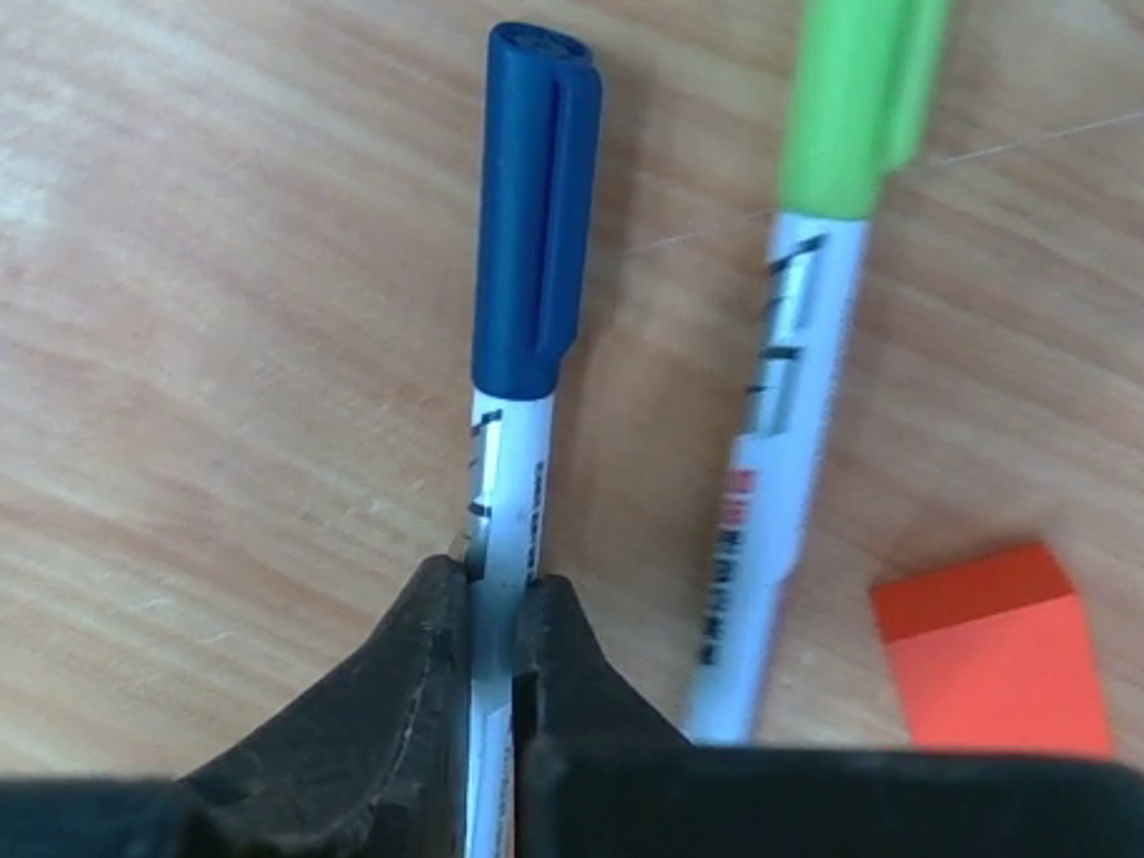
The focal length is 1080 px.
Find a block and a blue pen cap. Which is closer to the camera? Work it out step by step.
Block: pixel (984, 625), depth ~ 13.5 cm
Blue pen cap: pixel (540, 74), depth ~ 11.3 cm
Compare the depths: 11.3 < 13.5
Answer: blue pen cap
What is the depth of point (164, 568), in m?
0.155
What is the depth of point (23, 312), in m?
0.141
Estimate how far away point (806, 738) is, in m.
0.159
